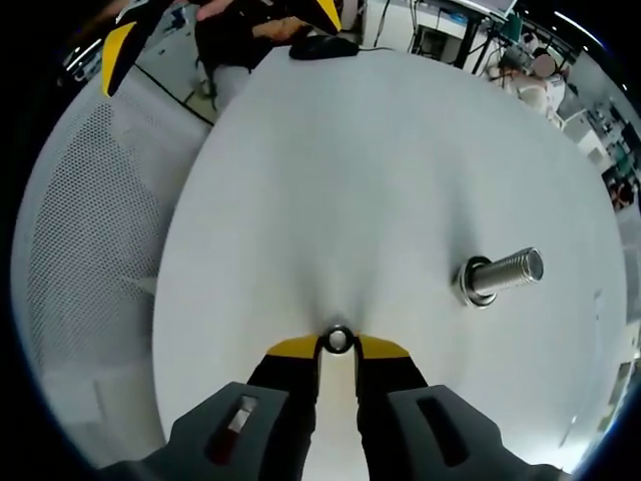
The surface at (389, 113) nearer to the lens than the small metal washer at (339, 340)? No
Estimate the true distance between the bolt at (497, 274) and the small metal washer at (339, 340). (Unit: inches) 4.0
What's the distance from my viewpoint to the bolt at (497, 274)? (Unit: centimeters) 9.1
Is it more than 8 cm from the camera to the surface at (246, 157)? Yes
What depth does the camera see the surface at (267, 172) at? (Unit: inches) 6.4
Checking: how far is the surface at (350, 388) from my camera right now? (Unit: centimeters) 11.1
